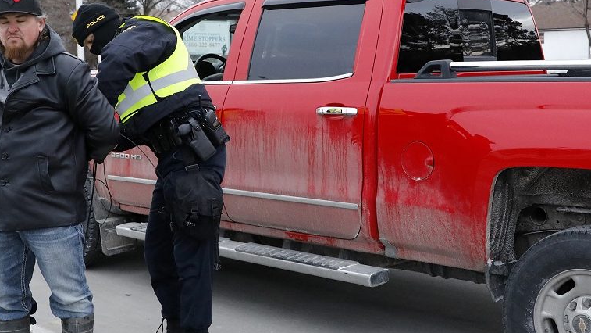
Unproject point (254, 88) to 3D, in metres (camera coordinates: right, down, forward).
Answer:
(-0.25, -0.47, 4.84)

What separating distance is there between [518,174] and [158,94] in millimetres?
1781

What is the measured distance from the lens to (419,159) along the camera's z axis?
3977 millimetres

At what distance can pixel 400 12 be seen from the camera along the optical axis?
4.35 metres

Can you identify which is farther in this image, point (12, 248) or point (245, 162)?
point (245, 162)

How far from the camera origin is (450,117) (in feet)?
12.5

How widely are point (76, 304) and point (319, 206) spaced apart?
145cm

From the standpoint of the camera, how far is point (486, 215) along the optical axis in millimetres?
3752

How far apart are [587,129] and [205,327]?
2.05 metres

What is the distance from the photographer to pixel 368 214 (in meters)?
4.25

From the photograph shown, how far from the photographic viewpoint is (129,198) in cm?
573

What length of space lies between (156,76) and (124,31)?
0.85 feet

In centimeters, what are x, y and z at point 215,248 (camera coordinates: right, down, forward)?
(-40, 41, 403)

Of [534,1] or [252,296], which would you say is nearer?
[252,296]

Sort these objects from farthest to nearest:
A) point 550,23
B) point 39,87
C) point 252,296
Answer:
point 550,23, point 252,296, point 39,87

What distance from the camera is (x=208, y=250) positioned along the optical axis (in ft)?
13.1

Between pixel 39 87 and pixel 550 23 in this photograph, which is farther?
pixel 550 23

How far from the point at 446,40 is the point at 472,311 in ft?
5.90

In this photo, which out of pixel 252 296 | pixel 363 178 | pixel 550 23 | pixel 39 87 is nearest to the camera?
pixel 39 87

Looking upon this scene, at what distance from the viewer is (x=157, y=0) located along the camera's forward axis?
57.0m

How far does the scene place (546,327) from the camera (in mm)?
3596

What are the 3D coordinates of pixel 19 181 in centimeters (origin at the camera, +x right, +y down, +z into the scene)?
(-117, 6, 342)

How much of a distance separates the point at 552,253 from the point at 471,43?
1735 millimetres
